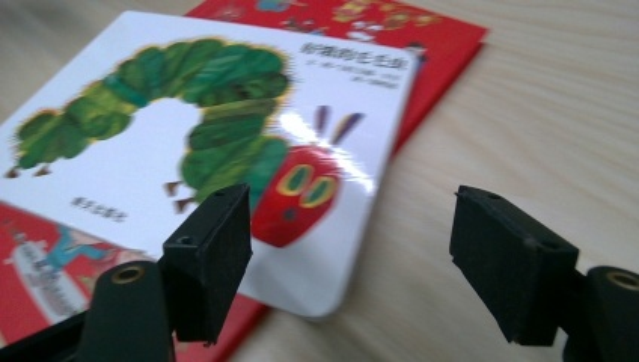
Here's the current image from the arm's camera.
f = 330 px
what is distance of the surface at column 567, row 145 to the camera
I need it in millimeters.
It's about 144 mm away.

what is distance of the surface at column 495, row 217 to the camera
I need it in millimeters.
About 75 mm from the camera.

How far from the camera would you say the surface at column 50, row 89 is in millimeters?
It's 168 mm away.

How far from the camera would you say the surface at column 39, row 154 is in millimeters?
Roughly 144 mm from the viewpoint.

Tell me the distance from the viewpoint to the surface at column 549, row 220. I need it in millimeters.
Its depth is about 128 mm.

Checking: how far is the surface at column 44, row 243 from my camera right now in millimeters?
Approximately 138 mm.

